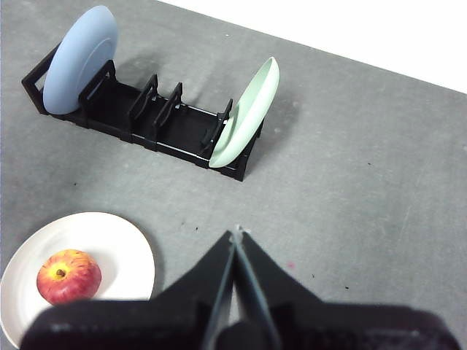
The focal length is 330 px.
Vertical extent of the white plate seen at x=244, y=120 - 0.20 m.
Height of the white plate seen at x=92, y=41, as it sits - 0.19 m.
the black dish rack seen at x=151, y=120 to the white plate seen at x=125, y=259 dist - 0.26 m.
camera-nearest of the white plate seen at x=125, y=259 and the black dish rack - The white plate.
